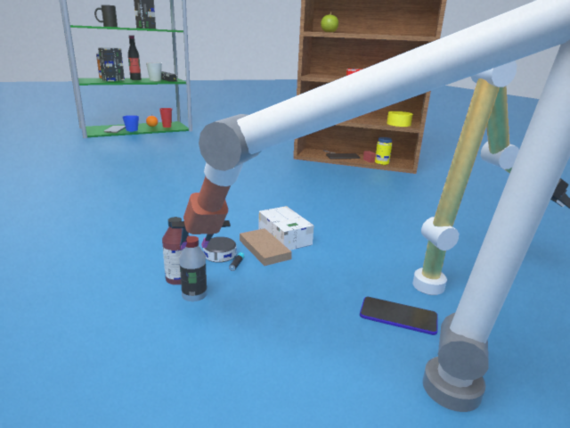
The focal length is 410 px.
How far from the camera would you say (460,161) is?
834 mm

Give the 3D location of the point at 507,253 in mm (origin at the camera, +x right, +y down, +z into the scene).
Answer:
(296, 53, 543)

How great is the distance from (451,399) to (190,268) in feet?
1.75

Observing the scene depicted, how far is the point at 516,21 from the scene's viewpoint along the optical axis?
446 mm

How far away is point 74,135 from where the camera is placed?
2205 mm

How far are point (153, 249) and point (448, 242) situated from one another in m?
0.73

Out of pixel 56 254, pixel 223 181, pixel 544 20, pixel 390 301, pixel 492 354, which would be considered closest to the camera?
pixel 544 20

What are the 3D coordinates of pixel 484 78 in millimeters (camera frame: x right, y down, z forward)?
(380, -259, 777)

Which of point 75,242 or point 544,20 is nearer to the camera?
point 544,20

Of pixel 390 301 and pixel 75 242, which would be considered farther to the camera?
pixel 75 242

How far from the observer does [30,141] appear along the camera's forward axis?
2.05 metres

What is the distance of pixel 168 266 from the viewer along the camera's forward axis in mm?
918

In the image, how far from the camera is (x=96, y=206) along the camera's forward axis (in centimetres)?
133.0

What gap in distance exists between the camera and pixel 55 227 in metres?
1.18

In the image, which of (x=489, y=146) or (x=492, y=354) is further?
(x=489, y=146)

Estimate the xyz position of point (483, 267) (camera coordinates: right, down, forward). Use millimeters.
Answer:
(277, 75, 569)

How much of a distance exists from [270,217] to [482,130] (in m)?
0.58

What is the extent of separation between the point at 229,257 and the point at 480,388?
2.033ft

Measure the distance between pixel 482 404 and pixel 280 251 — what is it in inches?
21.90

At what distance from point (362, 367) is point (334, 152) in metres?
1.42

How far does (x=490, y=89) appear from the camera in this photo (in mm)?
779

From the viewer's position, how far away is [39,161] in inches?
68.65

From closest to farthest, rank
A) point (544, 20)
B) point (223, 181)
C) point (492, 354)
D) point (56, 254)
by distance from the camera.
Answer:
point (544, 20), point (223, 181), point (492, 354), point (56, 254)
